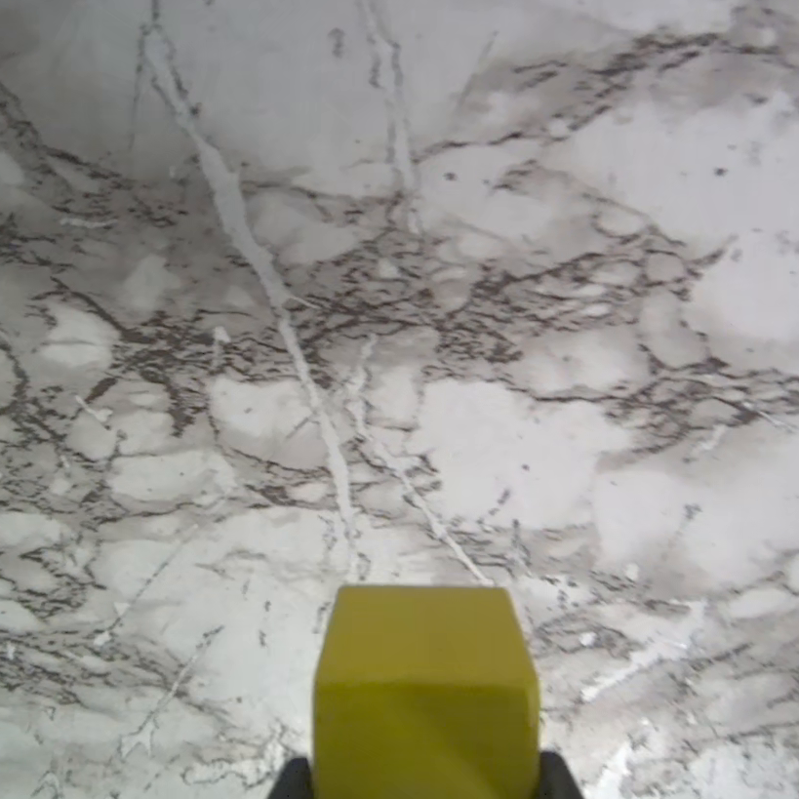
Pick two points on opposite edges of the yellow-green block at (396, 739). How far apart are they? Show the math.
Actual span ≈ 2.9 cm
Edge pixels: (313, 739), (537, 739)
Span in pixels = 537 - 313 = 224 px
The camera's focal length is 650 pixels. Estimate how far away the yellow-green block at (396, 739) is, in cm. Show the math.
Depth = focal length * actual span / span in pixels = 650 * 2.9 / 224 = 8.4 cm
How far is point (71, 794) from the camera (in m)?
0.190
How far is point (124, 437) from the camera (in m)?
0.179
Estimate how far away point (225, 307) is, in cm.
17.8
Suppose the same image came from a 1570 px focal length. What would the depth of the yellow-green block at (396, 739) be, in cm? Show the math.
Depth = focal length * actual span / span in pixels = 1570 * 2.9 / 224 = 20.3 cm
